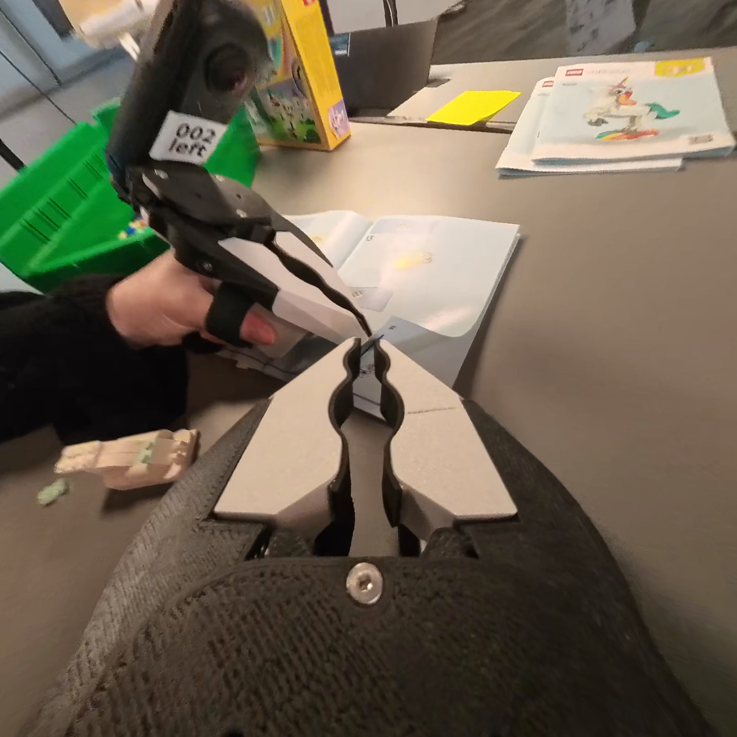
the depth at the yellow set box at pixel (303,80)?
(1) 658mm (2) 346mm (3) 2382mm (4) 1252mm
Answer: 2
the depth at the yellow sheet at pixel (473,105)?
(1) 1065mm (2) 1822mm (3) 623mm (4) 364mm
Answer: 4
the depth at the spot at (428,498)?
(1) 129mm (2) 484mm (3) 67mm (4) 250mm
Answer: 3
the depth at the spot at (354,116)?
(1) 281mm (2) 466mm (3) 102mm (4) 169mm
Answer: 2
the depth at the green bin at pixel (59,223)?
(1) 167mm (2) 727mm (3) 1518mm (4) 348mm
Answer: 4
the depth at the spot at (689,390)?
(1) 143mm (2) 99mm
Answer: 1
